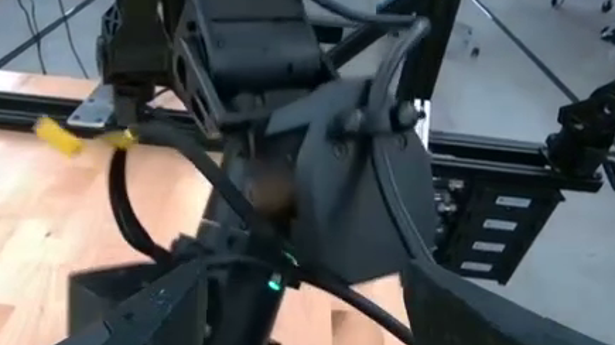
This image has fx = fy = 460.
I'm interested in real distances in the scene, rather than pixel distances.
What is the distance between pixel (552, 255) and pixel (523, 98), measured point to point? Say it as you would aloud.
One hundred forty-nine centimetres.
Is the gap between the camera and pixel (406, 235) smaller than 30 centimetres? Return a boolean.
True
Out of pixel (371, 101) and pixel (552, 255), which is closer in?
Pixel (371, 101).
